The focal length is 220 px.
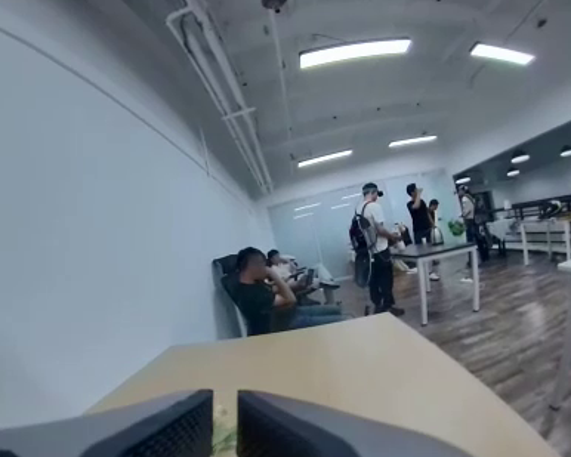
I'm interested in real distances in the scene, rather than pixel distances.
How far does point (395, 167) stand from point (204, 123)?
409.8cm

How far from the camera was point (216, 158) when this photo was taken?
2.81 meters

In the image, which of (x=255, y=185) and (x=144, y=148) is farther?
(x=255, y=185)

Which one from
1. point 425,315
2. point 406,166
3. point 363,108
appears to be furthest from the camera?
point 406,166

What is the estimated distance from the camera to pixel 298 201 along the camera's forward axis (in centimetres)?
485.2

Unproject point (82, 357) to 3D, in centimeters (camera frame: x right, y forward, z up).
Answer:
(-59.9, 41.2, -36.8)

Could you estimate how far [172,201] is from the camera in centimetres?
134.4

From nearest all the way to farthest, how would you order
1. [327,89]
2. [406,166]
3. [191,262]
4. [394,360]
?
[394,360]
[191,262]
[327,89]
[406,166]

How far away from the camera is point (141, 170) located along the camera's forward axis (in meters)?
1.07

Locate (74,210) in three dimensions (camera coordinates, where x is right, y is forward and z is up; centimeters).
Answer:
(-71.4, 56.9, 10.3)

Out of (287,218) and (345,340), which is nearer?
(345,340)

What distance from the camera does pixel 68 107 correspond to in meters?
0.62

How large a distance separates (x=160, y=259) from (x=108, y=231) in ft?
1.18

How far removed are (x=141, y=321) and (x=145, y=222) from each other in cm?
50.7

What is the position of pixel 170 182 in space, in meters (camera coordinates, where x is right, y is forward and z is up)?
(-0.752, 1.392, 0.339)

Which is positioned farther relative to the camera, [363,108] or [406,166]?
[406,166]

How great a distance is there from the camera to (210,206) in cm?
210.8

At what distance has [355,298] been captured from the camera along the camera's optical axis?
143.48 inches

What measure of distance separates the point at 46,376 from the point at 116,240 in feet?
1.90

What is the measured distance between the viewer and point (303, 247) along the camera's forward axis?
473.4 centimetres

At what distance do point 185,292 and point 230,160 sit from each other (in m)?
2.86

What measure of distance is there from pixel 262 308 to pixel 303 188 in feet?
12.03

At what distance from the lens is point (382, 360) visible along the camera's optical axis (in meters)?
0.50
